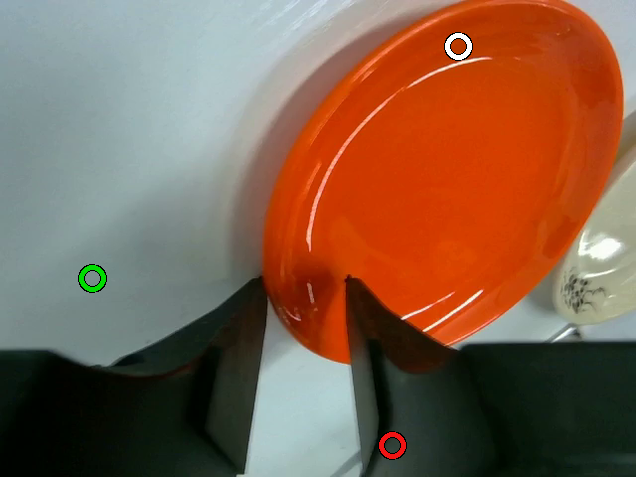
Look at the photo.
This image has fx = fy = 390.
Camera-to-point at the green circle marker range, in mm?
122 mm
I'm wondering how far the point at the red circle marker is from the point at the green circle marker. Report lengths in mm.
104 mm
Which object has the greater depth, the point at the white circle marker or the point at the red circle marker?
the point at the white circle marker
